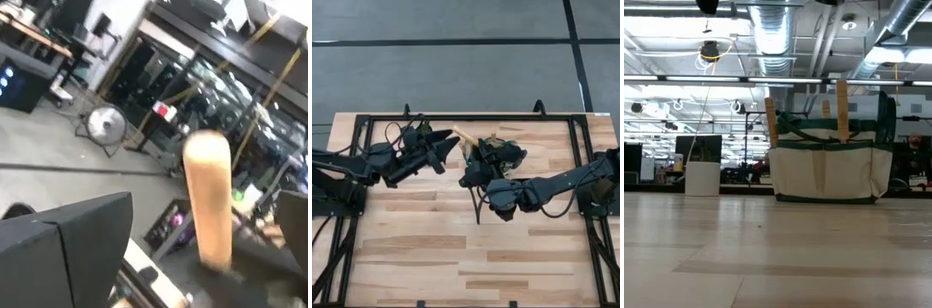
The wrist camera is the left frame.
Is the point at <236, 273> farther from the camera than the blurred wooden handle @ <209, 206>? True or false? True.
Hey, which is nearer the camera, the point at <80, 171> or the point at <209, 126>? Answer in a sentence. For the point at <80, 171> versus the point at <209, 126>, closer to the camera is the point at <80, 171>.
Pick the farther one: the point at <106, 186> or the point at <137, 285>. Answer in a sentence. Looking at the point at <106, 186> and the point at <137, 285>, the one further back is the point at <106, 186>.
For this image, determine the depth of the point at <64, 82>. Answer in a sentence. Measured from the camera, the point at <64, 82> is 4.71m away.
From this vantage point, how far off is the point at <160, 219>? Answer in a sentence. The point at <160, 219> is at a depth of 2.57m.
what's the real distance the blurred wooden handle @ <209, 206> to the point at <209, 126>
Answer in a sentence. Going straight from the blurred wooden handle @ <209, 206> to the point at <209, 126> covers 4.64m.
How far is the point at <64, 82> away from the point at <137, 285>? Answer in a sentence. The point at <64, 82> and the point at <137, 285> are 4.47m apart.
